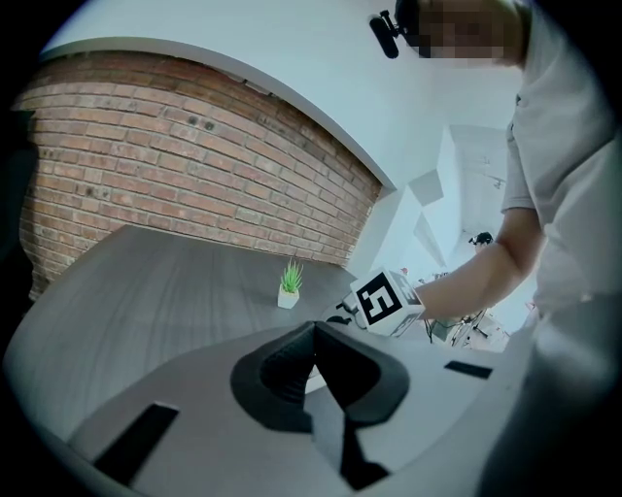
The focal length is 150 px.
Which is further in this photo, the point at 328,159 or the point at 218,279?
the point at 328,159

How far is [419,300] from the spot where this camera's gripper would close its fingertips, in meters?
0.151

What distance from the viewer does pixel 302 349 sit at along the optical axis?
85 mm

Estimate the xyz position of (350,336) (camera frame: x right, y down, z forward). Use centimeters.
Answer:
(2.6, 5.7, 8.6)

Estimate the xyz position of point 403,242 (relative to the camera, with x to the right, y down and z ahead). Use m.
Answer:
(0.755, -0.054, 1.076)

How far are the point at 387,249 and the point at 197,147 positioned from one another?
3.943 ft

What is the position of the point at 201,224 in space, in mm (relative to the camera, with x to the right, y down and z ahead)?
(-450, -100, 523)

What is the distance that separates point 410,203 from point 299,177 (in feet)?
2.726

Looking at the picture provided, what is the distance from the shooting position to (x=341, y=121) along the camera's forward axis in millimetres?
513

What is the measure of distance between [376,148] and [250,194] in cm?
68.8

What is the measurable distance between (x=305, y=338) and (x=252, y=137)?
69.3 cm

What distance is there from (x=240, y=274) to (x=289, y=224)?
379 millimetres

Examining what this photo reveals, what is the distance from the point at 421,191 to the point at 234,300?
4.181 feet

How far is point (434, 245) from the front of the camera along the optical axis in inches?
81.08

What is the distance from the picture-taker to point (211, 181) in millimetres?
482

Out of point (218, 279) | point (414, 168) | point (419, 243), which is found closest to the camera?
point (218, 279)

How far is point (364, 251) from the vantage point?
1.014 metres

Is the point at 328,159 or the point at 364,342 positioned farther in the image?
the point at 328,159

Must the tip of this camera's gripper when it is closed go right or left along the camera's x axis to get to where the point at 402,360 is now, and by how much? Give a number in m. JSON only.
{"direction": "right", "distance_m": 0.032}

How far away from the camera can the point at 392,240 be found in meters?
0.973

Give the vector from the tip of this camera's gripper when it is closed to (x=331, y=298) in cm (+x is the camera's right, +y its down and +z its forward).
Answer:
(7.1, 13.3, 41.9)

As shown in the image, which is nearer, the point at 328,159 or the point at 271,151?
the point at 271,151

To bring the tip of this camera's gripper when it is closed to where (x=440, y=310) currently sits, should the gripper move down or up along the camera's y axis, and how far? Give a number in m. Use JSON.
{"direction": "down", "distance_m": 0.041}

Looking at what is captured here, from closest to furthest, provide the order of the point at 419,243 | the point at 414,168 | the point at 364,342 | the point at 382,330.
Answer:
the point at 364,342 → the point at 382,330 → the point at 414,168 → the point at 419,243

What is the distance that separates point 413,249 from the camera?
177.1 centimetres

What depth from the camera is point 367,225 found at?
3.379ft

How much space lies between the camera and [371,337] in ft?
0.265
